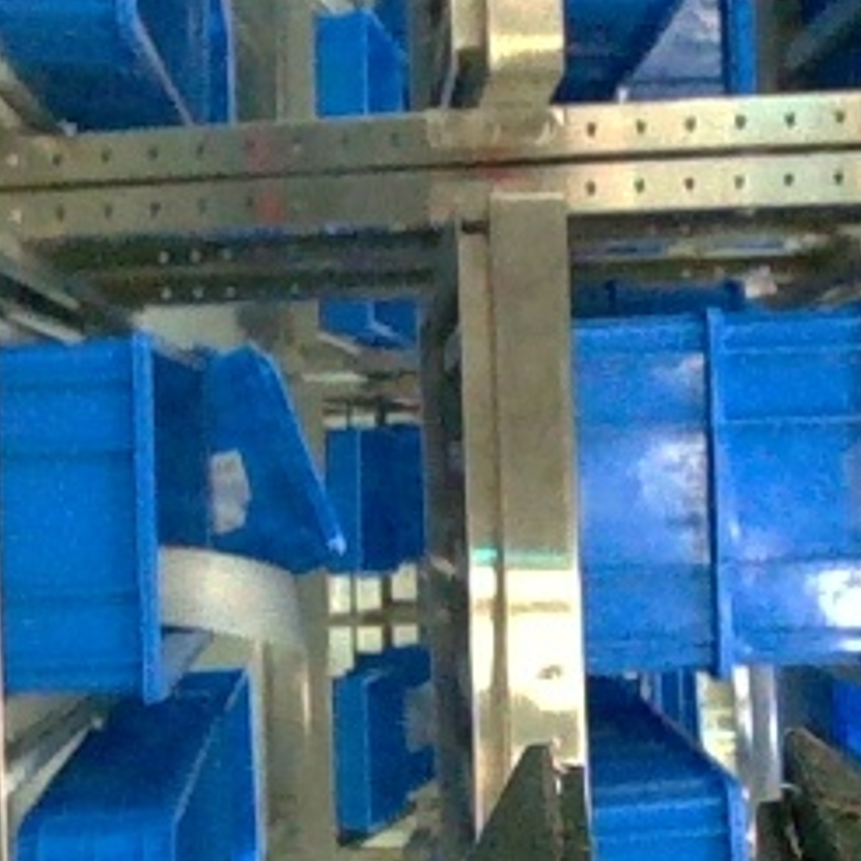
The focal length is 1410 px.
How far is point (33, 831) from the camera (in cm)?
140.0
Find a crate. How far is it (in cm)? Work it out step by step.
Pixel: (733, 446)
Edge pixels: (727, 312), (743, 661)
Apparent span = √((743 - 727)² + (661 - 312)²) = 349 px
Actual span ≈ 32.7 cm
Depth = focal length × actual span / apparent span = 1410 × 32.7 / 349 = 132.1 cm
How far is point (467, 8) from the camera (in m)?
1.260
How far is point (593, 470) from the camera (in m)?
1.323
